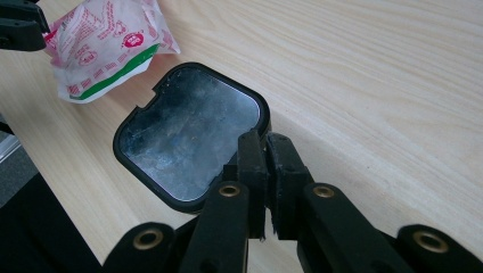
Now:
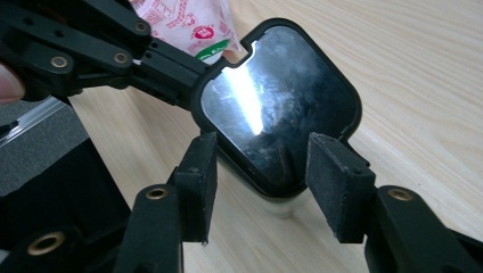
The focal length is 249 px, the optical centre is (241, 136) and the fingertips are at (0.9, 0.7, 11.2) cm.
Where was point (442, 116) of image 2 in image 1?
[386, 92]
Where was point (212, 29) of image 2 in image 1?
[142, 34]
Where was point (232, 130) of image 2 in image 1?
[141, 157]
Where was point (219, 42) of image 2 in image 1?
[149, 48]
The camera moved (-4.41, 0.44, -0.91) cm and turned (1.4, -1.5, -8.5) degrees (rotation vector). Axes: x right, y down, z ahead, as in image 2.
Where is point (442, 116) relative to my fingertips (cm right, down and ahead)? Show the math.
Match in image 1: (386, 92)
Lens distortion: small
Corrected for the turn = (386, 92) rotated by (-1.4, 1.5, 8.5) degrees = (399, 120)
Shift in x = 399 - 442 = -43 px
Pixels from centre = 399 - 241 = 158 px
Depth = (focal length * move right - pixels from centre * move ahead) / shift = (249 * (-4.41) - 158 * (-0.91)) / (-43) = (-1098.09 - (-143.78)) / (-43) = -954.31 / (-43) = 22.2 cm
Right of the camera ≈ 18.2 cm
Down from the camera ≈ -1.8 cm
Offset = (right, down, depth) - fingertips = (18.2, -1.8, 22.2) - (0.9, 0.7, 11.2) = (17.3, -2.5, 11.0) cm
Is that point where the fingertips would close? no
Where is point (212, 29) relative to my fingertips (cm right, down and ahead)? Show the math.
Match in image 1: (142, 34)
Lens distortion: small
Corrected for the turn = (142, 34) rotated by (-1.4, 1.5, 8.5) degrees = (166, 29)
Shift in x = 166 - 212 = -46 px
Pixels from centre = 166 - 241 = -75 px
Depth = (focal length * move right - pixels from centre * move ahead) / shift = (249 * (-4.41) - (-75) * (-0.91)) / (-46) = (-1098.09 - 68.25) / (-46) = -1166.34 / (-46) = 25.4 cm
Right of the camera = (x - centre x) * depth / focal length = (212 - 241) * 25.4 / 249 = -3.0 cm
Down from the camera = (y - centre y) * depth / focal length = (29 - 136) * 25.4 / 249 = -10.9 cm
Offset = (right, down, depth) - fingertips = (-3.0, -10.9, 25.4) - (0.9, 0.7, 11.2) = (-3.9, -11.6, 14.2) cm
Is that point where the fingertips would close? no
